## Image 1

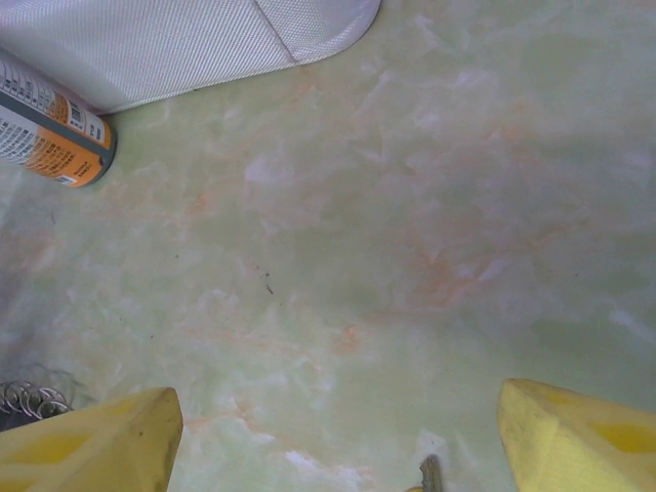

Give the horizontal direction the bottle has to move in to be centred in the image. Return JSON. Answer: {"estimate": "right"}
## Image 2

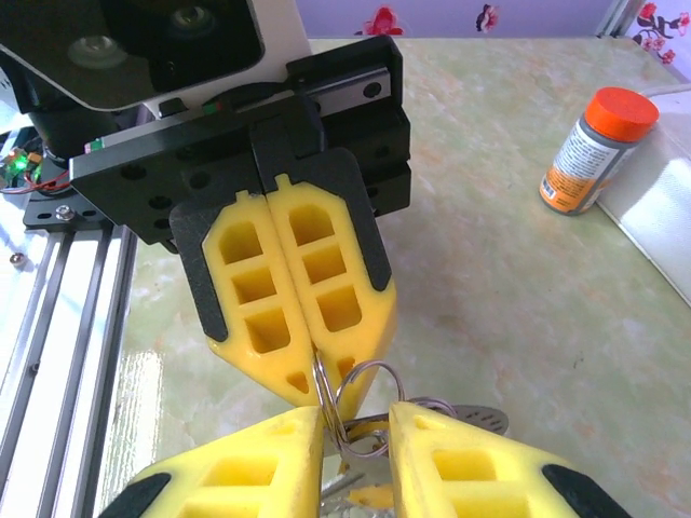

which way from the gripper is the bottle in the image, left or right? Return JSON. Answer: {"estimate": "right"}
